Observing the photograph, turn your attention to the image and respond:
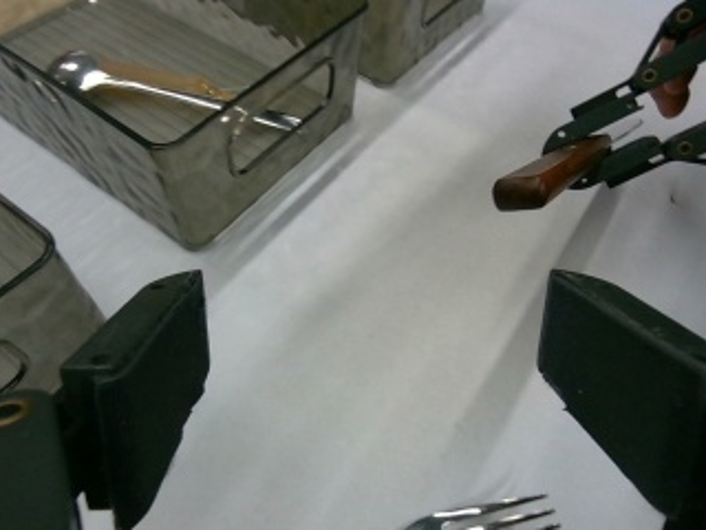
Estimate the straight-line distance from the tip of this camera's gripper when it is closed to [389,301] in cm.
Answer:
13.5

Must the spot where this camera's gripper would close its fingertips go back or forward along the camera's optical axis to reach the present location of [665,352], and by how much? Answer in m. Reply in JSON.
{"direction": "back", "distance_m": 0.043}

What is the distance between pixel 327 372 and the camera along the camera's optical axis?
0.225 m

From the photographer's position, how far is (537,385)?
0.754 ft

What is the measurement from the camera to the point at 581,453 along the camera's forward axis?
0.703 feet

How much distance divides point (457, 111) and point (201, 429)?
10.21 inches

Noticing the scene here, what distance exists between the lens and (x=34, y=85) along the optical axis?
22.6cm

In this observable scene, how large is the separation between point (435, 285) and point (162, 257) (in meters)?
0.146

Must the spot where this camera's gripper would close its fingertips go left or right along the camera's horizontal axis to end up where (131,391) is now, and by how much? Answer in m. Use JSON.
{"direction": "left", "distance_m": 0.037}

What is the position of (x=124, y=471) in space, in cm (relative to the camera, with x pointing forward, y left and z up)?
(6.6, 3.2, -2.9)

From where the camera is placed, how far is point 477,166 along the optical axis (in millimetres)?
306

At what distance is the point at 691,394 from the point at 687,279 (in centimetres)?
24.8

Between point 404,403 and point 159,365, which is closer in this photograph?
point 159,365

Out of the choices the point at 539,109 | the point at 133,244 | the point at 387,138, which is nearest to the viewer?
the point at 133,244

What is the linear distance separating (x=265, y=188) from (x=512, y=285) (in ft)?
0.484

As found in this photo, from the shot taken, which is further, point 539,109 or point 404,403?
point 539,109

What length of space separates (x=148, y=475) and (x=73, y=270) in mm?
209

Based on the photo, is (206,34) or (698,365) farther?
(206,34)

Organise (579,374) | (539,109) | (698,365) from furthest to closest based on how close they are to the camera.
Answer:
1. (539,109)
2. (579,374)
3. (698,365)

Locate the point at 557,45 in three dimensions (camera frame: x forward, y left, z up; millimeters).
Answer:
(389, -164, 177)

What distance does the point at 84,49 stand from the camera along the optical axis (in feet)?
1.116

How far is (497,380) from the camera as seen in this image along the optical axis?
0.753 feet

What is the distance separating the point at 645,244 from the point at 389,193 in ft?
0.497

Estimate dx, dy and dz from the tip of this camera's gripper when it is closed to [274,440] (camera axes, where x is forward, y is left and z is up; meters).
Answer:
(0.092, 0.040, -0.068)

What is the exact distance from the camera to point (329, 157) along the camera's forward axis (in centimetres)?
30.1

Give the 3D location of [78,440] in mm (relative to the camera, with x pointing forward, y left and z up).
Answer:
(64, 37, -24)

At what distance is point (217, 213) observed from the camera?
0.247 metres
